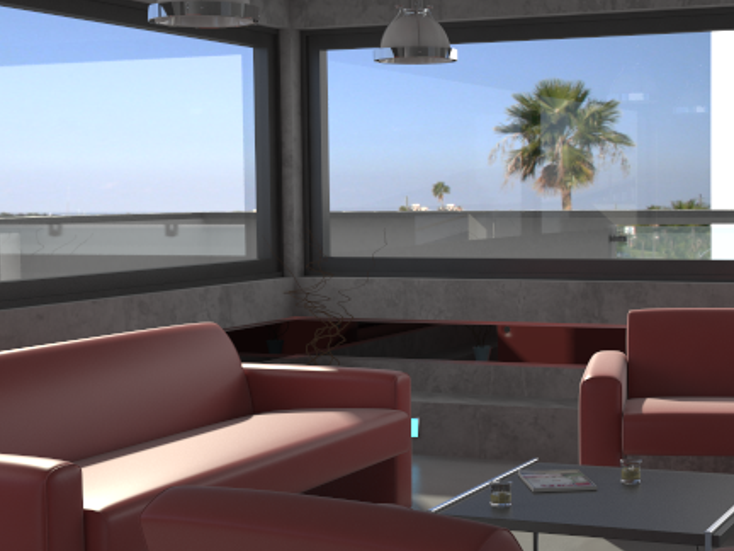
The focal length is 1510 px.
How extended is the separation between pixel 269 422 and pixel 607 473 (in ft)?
5.09

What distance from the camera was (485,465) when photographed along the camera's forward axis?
8106mm

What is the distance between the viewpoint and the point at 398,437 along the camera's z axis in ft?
21.5

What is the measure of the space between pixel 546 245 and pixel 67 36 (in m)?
2.94

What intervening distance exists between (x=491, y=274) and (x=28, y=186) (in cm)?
281

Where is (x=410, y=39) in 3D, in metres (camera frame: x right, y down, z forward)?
(0.20, -1.06, 6.84)

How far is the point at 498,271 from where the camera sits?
8763 millimetres

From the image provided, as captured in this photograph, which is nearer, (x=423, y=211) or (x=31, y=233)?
(x=31, y=233)

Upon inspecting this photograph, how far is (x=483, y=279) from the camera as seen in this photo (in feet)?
28.5

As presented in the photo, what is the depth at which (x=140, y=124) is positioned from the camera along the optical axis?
26.3 feet

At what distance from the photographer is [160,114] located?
8.18m

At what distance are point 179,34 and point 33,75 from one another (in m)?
1.27

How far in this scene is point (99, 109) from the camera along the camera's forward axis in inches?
303

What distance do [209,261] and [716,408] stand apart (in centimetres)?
331

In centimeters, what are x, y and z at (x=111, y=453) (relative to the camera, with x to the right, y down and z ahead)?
(-97, 68, 584)

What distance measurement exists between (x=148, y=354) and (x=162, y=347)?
0.39 feet

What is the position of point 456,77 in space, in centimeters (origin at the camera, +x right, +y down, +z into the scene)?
(53, -117, 887)

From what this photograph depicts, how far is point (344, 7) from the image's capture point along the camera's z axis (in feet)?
29.4

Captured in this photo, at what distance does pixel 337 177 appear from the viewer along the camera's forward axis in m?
9.25

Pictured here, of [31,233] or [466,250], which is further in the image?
[466,250]

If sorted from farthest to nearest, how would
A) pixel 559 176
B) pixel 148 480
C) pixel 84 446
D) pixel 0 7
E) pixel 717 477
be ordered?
pixel 559 176 > pixel 0 7 > pixel 84 446 > pixel 717 477 > pixel 148 480

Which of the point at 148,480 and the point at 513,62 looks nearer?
the point at 148,480

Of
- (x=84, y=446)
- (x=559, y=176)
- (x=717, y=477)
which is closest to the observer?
(x=717, y=477)
